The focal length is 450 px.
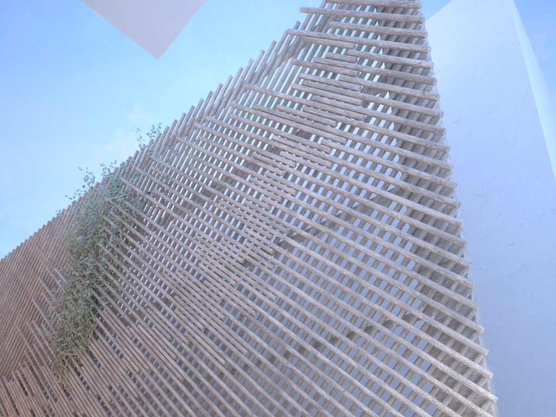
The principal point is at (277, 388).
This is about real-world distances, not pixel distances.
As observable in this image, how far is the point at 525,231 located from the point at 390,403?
1.67 metres

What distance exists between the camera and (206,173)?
3510 millimetres

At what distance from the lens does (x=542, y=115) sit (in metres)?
3.21

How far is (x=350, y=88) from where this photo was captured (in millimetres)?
2785

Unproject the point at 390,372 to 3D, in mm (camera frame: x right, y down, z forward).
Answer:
(578, -82, 2292)

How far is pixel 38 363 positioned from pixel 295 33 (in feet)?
12.4

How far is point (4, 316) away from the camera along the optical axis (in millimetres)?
5612

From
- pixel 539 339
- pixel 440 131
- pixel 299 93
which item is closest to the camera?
pixel 440 131

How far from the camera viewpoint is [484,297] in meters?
3.09

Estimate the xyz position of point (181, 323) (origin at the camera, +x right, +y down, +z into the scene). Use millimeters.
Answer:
(-732, -490, 3375)

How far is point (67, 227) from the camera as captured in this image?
4980 mm

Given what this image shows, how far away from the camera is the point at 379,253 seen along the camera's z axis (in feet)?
8.27

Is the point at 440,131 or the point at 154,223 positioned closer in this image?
the point at 440,131

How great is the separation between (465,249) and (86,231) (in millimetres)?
3739

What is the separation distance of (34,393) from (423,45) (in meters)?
4.41

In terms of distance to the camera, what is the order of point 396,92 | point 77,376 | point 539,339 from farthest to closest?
1. point 77,376
2. point 539,339
3. point 396,92

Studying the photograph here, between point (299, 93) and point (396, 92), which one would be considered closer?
point (396, 92)

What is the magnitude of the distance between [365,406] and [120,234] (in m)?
2.93

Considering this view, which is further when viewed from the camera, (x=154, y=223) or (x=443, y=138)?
(x=154, y=223)

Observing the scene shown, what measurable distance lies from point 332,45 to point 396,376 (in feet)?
7.61

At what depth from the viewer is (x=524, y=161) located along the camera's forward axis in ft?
9.96

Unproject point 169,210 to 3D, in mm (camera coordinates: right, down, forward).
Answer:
(-907, -1481, 3724)

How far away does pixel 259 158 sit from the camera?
10.4ft
